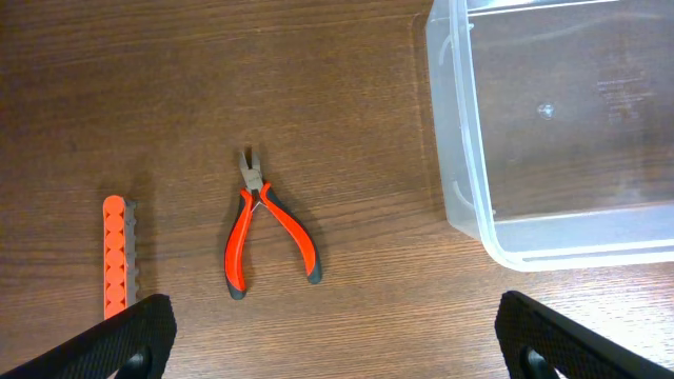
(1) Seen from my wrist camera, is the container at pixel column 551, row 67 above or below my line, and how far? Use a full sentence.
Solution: According to the wrist camera, the container at pixel column 551, row 67 sits relative to the claw's center line at 4.2 cm up.
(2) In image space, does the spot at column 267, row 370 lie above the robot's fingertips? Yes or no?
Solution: No.
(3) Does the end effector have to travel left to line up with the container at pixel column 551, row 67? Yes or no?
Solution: No
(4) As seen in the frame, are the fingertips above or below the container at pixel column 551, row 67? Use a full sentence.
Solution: In the frame, the fingertips are below the container at pixel column 551, row 67.
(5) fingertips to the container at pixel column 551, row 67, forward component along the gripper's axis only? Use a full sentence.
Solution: The along-axis distance from the fingertips to the container at pixel column 551, row 67 works out to 20.6 cm.
